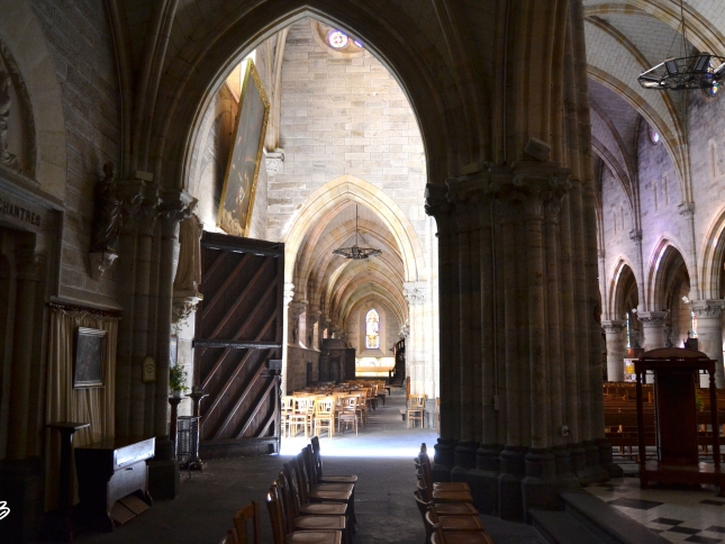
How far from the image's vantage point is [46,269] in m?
6.94

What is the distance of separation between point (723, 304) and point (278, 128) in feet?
53.1

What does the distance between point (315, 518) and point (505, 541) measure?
2.34m

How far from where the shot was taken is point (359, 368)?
2137 inches

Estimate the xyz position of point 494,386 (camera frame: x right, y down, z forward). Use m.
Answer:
(1.60, 1.39, 8.05)

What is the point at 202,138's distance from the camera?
1266 cm

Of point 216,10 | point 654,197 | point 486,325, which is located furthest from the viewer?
point 654,197

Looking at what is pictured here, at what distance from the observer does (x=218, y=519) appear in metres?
7.14

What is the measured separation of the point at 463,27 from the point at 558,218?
9.66 ft

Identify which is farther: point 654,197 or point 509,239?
point 654,197

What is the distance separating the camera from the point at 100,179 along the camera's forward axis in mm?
8301

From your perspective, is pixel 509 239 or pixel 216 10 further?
pixel 216 10

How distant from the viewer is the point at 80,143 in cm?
782

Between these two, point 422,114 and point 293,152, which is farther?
point 293,152

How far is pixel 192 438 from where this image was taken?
10.6 meters

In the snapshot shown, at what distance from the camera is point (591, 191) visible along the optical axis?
8.97 meters

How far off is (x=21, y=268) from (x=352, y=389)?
18.6 metres

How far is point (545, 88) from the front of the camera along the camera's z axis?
8.33 meters

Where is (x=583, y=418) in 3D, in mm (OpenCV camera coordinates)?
(2737, 1814, 8184)

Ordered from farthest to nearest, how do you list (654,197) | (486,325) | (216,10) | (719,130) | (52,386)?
(654,197) → (719,130) → (216,10) → (486,325) → (52,386)

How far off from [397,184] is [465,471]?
47.1 feet

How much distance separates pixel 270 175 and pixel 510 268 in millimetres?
14550

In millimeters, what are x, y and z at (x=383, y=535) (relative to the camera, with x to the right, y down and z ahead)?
(211, 2612, 6521)
